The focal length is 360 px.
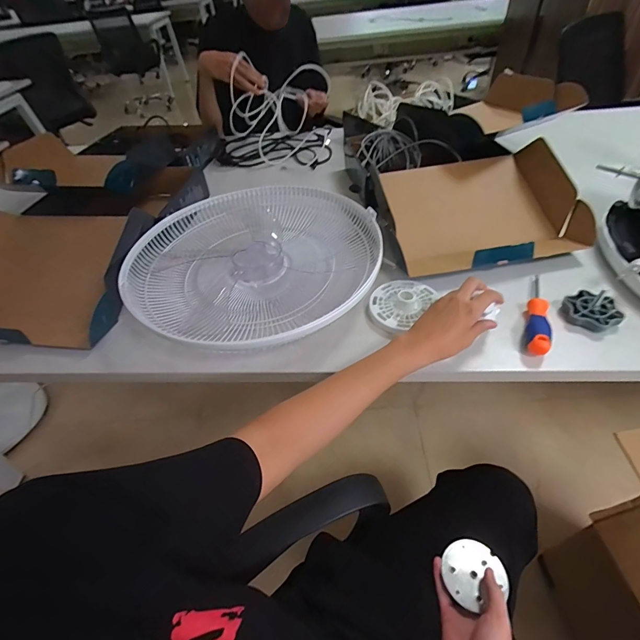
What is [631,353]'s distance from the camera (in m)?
0.539

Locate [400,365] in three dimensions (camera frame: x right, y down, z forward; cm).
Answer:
(10.3, 5.8, 45.8)

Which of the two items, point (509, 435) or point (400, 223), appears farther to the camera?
point (509, 435)

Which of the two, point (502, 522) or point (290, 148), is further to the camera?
point (290, 148)

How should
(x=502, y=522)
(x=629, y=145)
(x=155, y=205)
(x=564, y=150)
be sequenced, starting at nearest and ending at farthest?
(x=502, y=522) → (x=155, y=205) → (x=629, y=145) → (x=564, y=150)

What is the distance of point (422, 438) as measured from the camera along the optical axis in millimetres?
1302

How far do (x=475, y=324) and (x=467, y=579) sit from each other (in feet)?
1.114

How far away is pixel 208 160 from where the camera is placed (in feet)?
3.715

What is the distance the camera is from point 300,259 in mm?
670

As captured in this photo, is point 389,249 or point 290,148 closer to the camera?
point 389,249

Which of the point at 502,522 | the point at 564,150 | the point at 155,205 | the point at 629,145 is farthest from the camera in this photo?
the point at 564,150

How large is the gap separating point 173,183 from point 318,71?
57.4 cm

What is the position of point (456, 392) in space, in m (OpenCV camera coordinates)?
(0.515, 0.275, 1.344)

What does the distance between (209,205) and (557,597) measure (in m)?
1.306

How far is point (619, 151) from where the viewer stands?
1.141 m

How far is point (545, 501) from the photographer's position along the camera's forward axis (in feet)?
3.581

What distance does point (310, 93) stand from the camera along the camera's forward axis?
1.127m

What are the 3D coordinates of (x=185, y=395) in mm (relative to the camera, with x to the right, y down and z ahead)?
(-571, 321, 1519)

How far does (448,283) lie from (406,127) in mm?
487

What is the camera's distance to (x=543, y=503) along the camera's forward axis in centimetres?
109.4

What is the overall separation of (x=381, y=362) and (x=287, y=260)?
29.8 centimetres

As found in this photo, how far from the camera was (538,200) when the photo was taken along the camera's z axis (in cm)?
74.5

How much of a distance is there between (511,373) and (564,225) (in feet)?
1.239
